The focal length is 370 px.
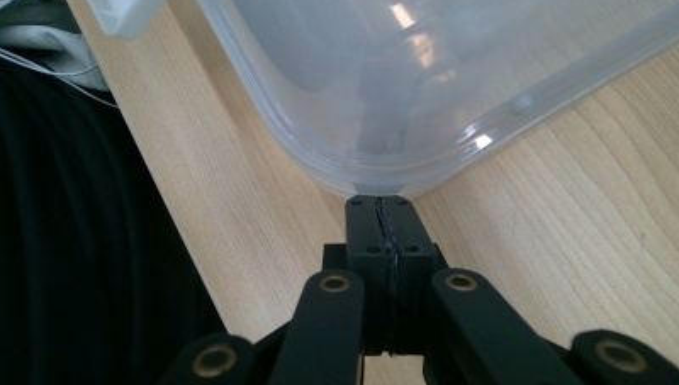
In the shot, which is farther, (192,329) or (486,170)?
(192,329)

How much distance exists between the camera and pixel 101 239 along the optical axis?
21.5 cm

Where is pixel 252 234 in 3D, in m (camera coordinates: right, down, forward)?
(-0.049, 0.024, 0.209)

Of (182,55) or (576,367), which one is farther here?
(182,55)

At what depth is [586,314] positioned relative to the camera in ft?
0.62

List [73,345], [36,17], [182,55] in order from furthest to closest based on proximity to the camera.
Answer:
[36,17] → [182,55] → [73,345]

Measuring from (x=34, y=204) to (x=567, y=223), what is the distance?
290 millimetres

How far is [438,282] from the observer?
7.1cm

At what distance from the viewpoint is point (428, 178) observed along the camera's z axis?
205 mm

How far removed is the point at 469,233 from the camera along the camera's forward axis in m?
0.20

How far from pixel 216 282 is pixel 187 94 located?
115mm

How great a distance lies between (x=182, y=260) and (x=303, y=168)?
10.5cm

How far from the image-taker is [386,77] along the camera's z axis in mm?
217

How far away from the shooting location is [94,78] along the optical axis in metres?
0.32

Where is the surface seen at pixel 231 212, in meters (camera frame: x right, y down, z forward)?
(-0.062, 0.012, 0.212)

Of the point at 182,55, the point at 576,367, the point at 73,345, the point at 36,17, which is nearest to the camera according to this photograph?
the point at 576,367

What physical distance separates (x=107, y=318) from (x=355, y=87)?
19.2 centimetres

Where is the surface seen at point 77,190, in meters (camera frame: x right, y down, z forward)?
(-0.155, -0.001, 0.219)

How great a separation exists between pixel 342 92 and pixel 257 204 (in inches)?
3.24

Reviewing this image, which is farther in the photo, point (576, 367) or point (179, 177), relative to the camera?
point (179, 177)

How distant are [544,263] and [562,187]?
0.143 feet

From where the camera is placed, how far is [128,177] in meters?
0.24

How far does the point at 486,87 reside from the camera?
21.5 cm
